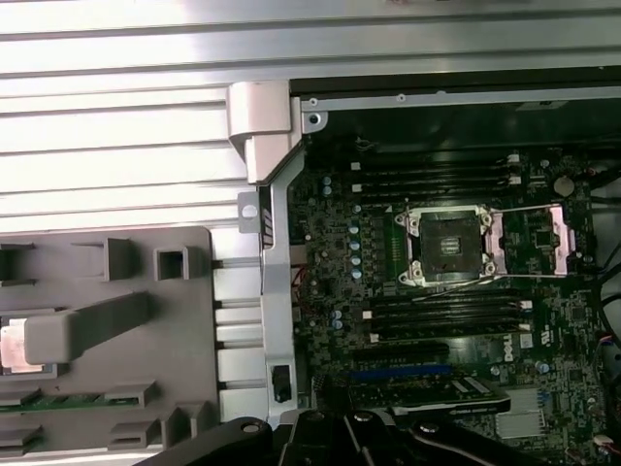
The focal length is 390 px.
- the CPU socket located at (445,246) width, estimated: 8.6 cm
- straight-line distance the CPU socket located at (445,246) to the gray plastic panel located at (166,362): 29.0 cm
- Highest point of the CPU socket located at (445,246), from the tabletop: 2.6 cm
